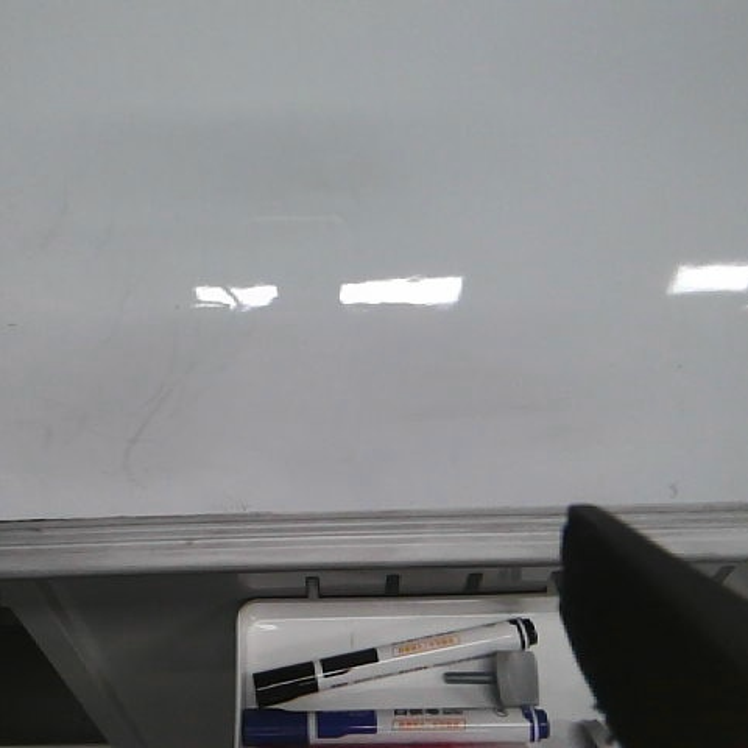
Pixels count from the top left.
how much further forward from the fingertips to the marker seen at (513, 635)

211 millimetres

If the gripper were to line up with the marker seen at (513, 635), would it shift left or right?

right

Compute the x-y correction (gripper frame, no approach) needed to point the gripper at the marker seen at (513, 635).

right by 120 millimetres, down by 194 millimetres

